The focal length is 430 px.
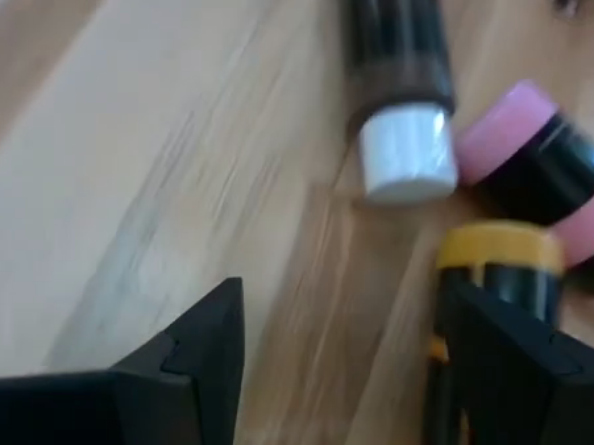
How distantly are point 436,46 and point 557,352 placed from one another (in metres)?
0.094

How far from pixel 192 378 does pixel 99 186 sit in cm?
9.0

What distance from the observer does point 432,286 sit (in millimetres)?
138

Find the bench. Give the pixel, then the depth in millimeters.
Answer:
(83,144), 135 millimeters

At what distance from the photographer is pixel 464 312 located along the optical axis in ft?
0.289

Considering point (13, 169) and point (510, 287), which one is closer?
point (510, 287)

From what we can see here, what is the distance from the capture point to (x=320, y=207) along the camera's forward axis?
0.459 ft

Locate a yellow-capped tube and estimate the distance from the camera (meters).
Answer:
(494, 271), 0.108 meters

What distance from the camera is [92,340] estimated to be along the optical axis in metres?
0.121

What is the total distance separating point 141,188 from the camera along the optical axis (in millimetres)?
134

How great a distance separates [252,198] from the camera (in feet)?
0.452

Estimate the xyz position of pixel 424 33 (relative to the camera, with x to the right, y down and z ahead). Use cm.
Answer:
(3.8, -5.5, 12.4)

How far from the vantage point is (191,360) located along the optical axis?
66 mm

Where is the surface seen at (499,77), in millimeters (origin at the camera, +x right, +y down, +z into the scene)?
(78, -56, 162)

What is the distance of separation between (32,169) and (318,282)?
0.094 m

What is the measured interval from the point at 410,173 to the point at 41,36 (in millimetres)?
128

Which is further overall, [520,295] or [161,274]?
[161,274]

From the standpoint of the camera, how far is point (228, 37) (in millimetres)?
151
